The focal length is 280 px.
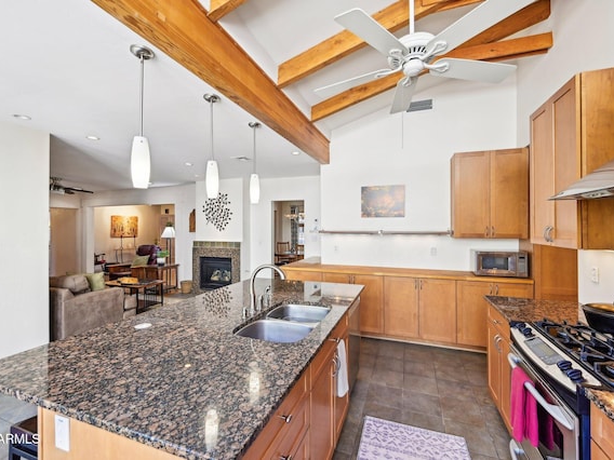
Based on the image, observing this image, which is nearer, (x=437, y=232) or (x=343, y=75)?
(x=343, y=75)

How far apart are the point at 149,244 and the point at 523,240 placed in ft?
34.9

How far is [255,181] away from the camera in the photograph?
8.85 ft

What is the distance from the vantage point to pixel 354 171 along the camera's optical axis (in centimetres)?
448

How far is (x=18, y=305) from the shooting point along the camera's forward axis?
9.27 feet

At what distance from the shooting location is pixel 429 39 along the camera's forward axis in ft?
5.22

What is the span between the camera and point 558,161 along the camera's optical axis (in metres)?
1.88

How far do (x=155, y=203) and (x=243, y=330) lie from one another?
7.01 meters

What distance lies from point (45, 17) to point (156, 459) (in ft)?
6.71

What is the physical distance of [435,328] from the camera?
354 centimetres

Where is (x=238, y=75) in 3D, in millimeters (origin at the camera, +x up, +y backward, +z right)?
(1136, -2059, -502)

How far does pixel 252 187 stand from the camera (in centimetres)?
271

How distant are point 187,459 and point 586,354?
166 cm

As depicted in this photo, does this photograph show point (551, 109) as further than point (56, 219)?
No

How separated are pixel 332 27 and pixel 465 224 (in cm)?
269

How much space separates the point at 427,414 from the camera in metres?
2.31

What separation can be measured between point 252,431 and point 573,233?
6.80 feet

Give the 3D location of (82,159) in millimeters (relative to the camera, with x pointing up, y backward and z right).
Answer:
(1083, -4312, -3432)

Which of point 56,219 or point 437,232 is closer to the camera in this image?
point 437,232

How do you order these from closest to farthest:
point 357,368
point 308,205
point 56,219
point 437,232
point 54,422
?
point 54,422 < point 357,368 < point 437,232 < point 308,205 < point 56,219

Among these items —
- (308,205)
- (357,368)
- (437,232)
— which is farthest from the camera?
(308,205)

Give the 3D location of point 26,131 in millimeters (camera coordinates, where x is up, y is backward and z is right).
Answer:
(1023, -2917, -2901)

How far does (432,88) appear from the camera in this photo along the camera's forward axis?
156 inches
